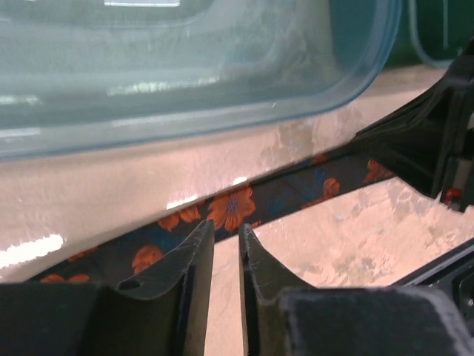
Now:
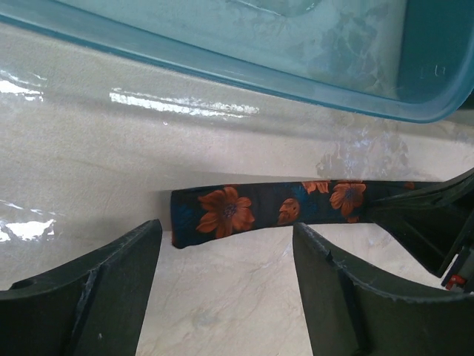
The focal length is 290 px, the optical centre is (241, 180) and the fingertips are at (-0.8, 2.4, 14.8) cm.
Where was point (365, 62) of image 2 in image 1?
[289, 40]
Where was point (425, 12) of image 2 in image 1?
out of view
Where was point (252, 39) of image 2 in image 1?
[150, 58]
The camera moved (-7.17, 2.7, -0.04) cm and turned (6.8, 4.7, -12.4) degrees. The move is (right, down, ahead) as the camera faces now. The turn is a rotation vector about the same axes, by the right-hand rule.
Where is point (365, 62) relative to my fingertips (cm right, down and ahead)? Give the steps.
Match in image 1: (289, 40)
Lens distortion: small
With the camera's turn undone = (289, 40) rotated by (-6.8, -4.7, 12.4) degrees = (287, 92)
Parallax in x = 287 − 365 = -78 px
Pixels from centre = 287 − 241 = 46 px
Depth = (focal length × move right − pixels from centre × move ahead) / parallax = (290 × (-7.17) − 46 × (-0.04)) / (-78) = (-2079.3 − (-1.84)) / (-78) = -2077.46 / (-78) = 26.6 cm
Right of the camera ≈ 11.5 cm
Down from the camera ≈ -11.0 cm
Offset = (right, down, depth) − fingertips = (11.5, -11.0, 26.6) − (-0.8, 2.4, 14.8) = (12.3, -13.4, 11.8) cm
If I closed now, would that point be between the fingertips? no
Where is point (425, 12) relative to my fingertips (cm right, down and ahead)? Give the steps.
Match in image 1: out of view, so can't triangulate
Depth ≈ 25.5 cm
Right of the camera ≈ 16.4 cm
Down from the camera ≈ -15.0 cm
Offset = (right, down, depth) − fingertips = (16.4, -15.0, 25.5) − (-0.8, 2.4, 14.8) = (17.2, -17.4, 10.7) cm
If I closed now, would that point be between the fingertips? no
